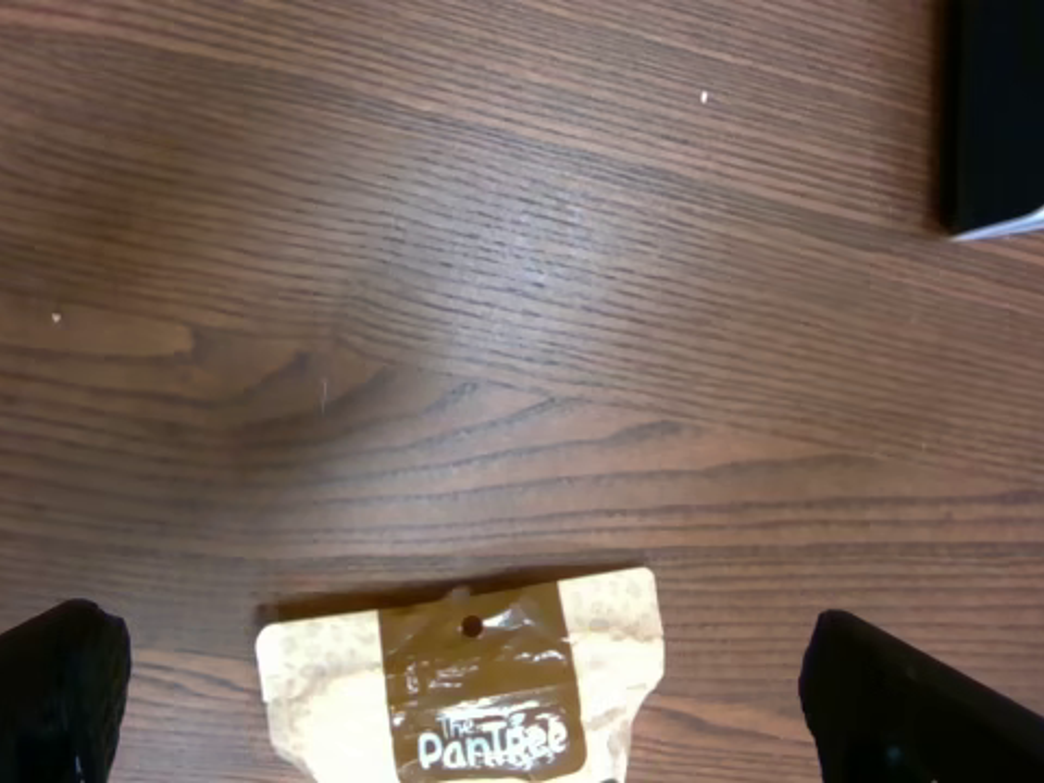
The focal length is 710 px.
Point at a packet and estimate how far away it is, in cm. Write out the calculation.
Position in the image: (468, 688)
Edge pixels: (271, 725), (661, 670)
Span in the image = sqrt((661 - 271)^2 + (725 - 670)^2) = 394 px
True span ≈ 15.7 cm
Depth = focal length * true span / span in the image = 710 * 15.7 / 394 = 28.3 cm
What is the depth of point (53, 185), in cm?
22.8
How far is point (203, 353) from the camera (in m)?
0.247
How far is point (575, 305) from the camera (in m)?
0.266
